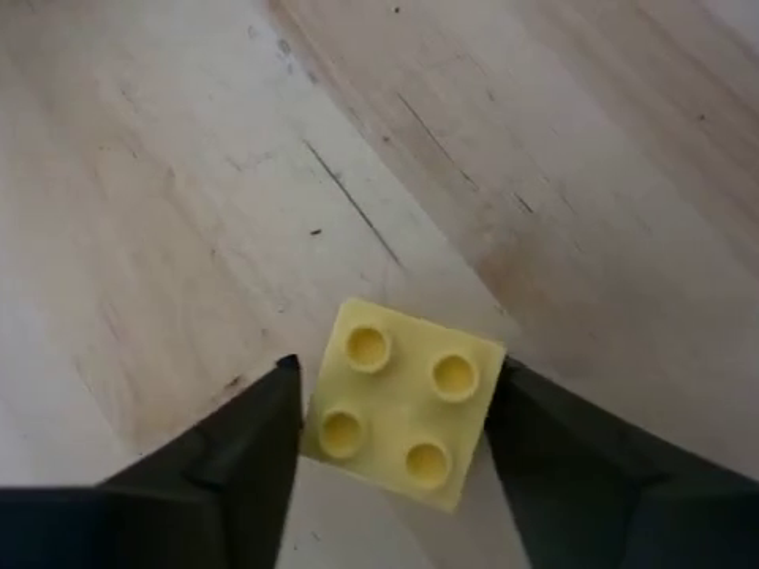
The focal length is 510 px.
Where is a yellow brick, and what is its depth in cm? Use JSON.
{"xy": [404, 402], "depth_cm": 8.7}
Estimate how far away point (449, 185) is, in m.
0.112
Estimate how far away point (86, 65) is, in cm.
12.9
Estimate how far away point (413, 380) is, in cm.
8.7
